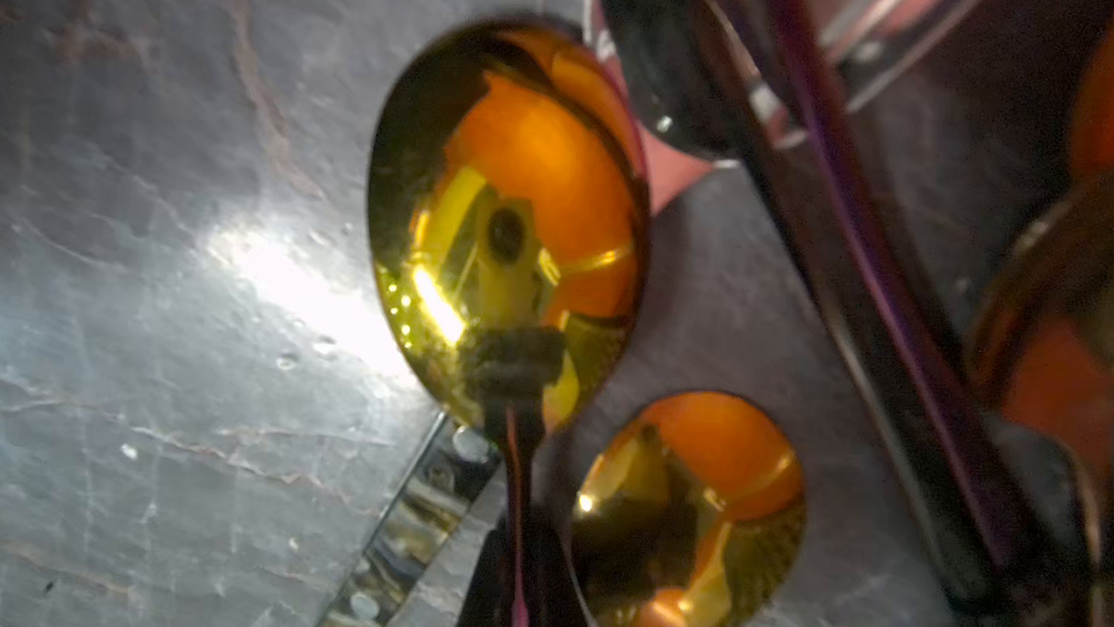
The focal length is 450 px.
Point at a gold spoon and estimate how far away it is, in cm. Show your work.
Position in the image: (691, 500)
Edges: (573, 532), (805, 508)
Apparent span = √((805 − 573)² + (532 − 508)²) = 233 px
True span ≈ 4.5 cm
Depth = focal length × true span ÷ apparent span = 450 × 4.5 ÷ 233 = 8.7 cm
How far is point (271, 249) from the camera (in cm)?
7.9
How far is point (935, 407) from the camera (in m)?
0.079
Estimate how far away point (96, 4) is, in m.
0.069
